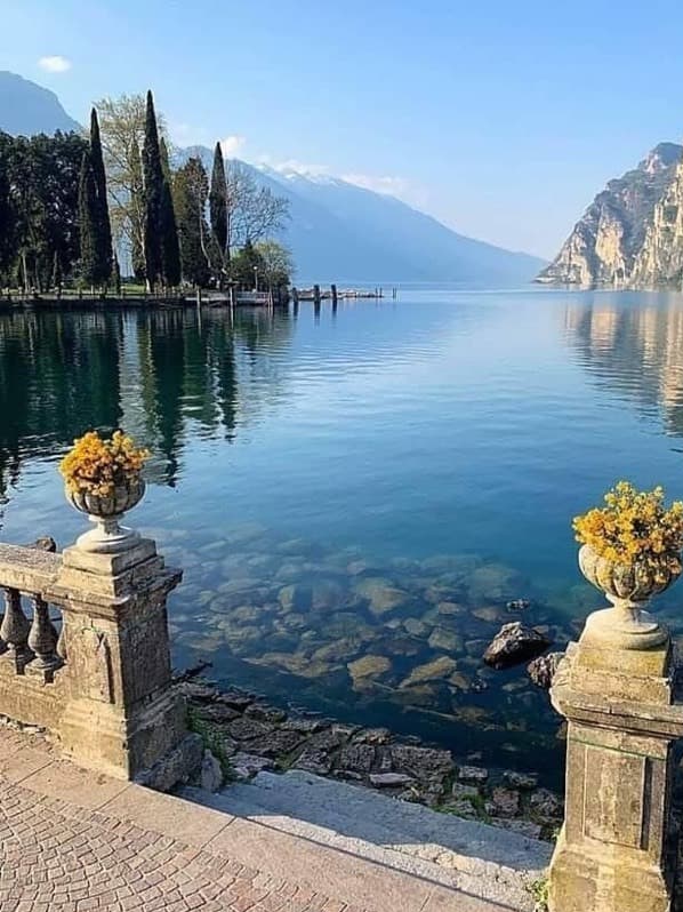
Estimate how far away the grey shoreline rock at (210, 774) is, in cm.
516.4
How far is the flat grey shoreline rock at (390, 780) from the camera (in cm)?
653.9
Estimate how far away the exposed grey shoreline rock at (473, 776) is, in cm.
678.9
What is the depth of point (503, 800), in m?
6.359
